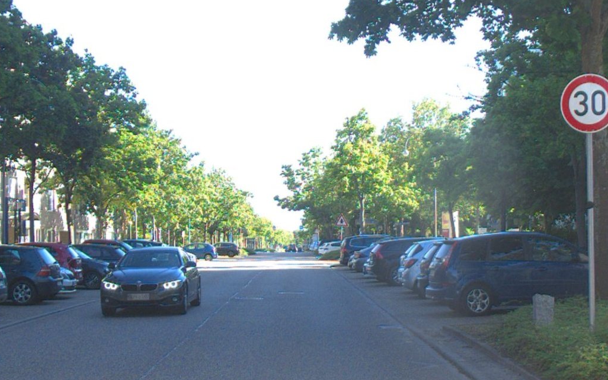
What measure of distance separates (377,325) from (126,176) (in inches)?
1524

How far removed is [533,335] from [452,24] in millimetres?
9058

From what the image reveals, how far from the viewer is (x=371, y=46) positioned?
17829 millimetres

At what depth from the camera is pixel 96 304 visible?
80.6 feet

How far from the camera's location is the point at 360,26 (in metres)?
17.6

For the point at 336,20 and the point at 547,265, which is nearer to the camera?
the point at 336,20

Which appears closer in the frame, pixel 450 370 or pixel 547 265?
pixel 450 370

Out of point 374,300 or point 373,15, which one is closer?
point 373,15

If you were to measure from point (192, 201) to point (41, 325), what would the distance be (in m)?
61.9

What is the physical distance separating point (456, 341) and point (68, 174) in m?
39.7

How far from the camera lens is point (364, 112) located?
5954 cm

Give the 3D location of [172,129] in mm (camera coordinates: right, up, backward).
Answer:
(-10833, 4726, -79259)

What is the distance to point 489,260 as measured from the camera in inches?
745

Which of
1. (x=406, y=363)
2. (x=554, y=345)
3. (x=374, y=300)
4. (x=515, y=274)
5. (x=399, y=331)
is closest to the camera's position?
(x=554, y=345)

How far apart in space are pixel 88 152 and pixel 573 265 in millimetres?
32405

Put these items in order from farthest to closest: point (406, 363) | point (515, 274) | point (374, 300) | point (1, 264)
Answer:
point (374, 300)
point (1, 264)
point (515, 274)
point (406, 363)

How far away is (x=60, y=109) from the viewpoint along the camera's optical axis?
37.4 m

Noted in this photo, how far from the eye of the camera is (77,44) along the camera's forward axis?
4666cm

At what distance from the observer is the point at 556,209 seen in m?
44.0

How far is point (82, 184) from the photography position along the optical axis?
1961 inches

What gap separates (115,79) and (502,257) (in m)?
36.3

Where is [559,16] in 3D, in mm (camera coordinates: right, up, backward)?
(4141, 2676, -15590)

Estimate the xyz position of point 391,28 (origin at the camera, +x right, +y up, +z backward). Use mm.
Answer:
(1577, 2764, -17345)
